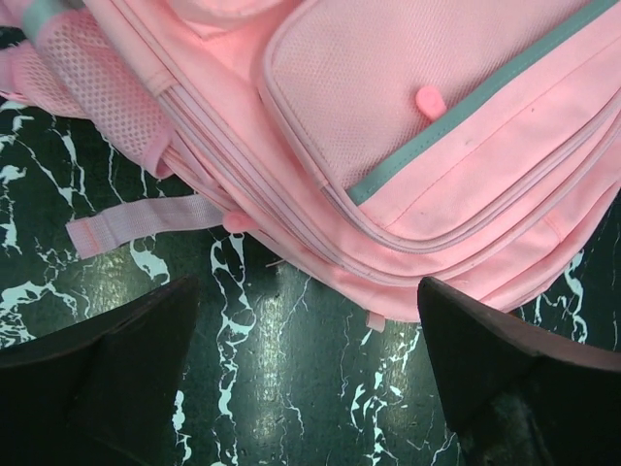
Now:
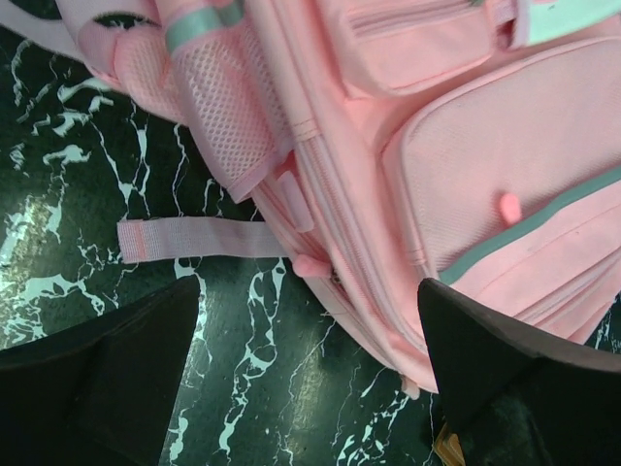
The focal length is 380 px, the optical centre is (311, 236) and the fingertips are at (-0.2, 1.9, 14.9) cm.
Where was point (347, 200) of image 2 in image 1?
[230, 141]
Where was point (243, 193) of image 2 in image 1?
[153, 166]
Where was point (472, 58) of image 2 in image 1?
out of view
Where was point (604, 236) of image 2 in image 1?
[571, 105]
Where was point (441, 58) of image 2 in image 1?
out of view
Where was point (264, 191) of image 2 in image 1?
[179, 160]
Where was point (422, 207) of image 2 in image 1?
[307, 125]
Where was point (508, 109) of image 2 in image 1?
out of view
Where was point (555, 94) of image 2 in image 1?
out of view
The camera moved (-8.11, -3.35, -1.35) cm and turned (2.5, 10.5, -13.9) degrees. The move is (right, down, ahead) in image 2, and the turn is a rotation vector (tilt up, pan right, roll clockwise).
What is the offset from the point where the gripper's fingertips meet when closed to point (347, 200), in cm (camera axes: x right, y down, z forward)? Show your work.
Match in image 1: (230, 141)
Lens distortion: small
With the camera's turn undone = (230, 141) rotated by (-2.5, -10.5, 13.9) degrees = (180, 128)
Disparity in x = 180 − 347 = -167 px
Pixels from centre = 180 − 311 = -131 px
Depth = (focal length × move right − pixels from centre × move ahead) / disparity = (380 × (-8.11) − (-131) × (-1.35)) / (-167) = (-3081.8 − 176.85) / (-167) = -3258.65 / (-167) = 19.5 cm
Right of the camera = (x − centre x) × depth / focal length = (347 − 311) × 19.5 / 380 = 1.8 cm
Down from the camera = (y − centre y) × depth / focal length = (200 − 236) × 19.5 / 380 = -1.8 cm
Offset = (right, down, depth) − fingertips = (1.8, -1.8, 19.5) − (-0.2, 1.9, 14.9) = (2.0, -3.7, 4.6) cm
If I closed now, would that point be between the fingertips? no
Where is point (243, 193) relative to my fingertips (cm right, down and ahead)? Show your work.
Match in image 1: (153, 166)
Lens distortion: small
With the camera's turn undone = (153, 166) rotated by (-2.5, -10.5, 13.9) degrees = (89, 129)
Disparity in x = 89 − 243 = -154 px
Pixels from centre = 89 − 311 = -222 px
Depth = (focal length × move right − pixels from centre × move ahead) / disparity = (380 × (-8.11) − (-222) × (-1.35)) / (-154) = (-3081.8 − 299.7) / (-154) = -3381.5 / (-154) = 22.0 cm
Right of the camera = (x − centre x) × depth / focal length = (243 − 311) × 22.0 / 380 = -3.9 cm
Down from the camera = (y − centre y) × depth / focal length = (193 − 236) × 22.0 / 380 = -2.5 cm
Offset = (right, down, depth) − fingertips = (-3.9, -2.5, 22.0) − (-0.2, 1.9, 14.9) = (-3.7, -4.4, 7.1) cm
If I closed now, would that point be between the fingertips? no
